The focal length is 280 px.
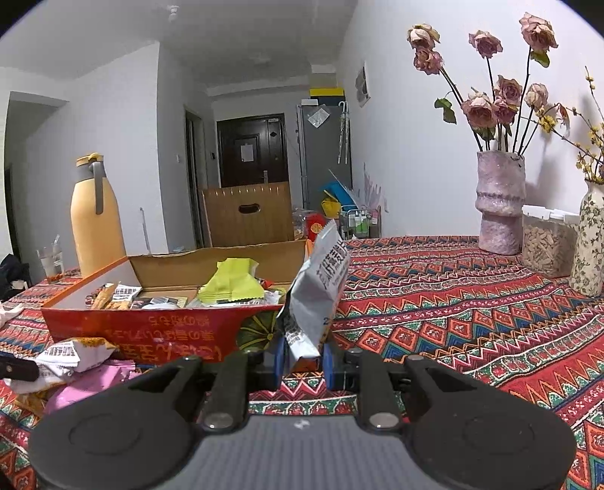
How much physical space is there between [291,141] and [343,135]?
1.891 m

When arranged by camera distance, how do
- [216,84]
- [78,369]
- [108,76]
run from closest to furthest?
[78,369], [108,76], [216,84]

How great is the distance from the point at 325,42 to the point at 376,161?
1.887 meters

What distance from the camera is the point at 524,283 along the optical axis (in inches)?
14.52

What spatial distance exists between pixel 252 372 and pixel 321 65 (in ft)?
13.569

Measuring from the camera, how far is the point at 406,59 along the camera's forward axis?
3.556 feet

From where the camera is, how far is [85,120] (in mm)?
2153

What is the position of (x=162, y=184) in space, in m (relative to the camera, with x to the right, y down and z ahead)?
(-1.465, -0.908, 2.555)

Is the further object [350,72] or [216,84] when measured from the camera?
[216,84]

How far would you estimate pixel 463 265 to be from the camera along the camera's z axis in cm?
47.3

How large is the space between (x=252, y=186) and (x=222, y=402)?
1.252 meters

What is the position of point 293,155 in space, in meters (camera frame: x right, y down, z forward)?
(-0.169, -2.003, 4.543)

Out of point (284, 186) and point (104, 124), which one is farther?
point (104, 124)

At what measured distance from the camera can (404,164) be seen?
1449mm

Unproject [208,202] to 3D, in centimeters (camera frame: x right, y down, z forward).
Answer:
(-41.6, -30.5, 115.5)

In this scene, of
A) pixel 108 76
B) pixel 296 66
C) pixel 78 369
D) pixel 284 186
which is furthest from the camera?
pixel 296 66

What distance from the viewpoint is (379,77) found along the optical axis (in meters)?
1.552

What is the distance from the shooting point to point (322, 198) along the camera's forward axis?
2.998 metres

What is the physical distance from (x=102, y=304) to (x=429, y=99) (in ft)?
4.438

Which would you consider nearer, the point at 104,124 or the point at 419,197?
the point at 419,197

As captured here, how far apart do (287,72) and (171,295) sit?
4.380m

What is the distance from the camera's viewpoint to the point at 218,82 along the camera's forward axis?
3638 mm

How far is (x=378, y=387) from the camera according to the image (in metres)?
0.071
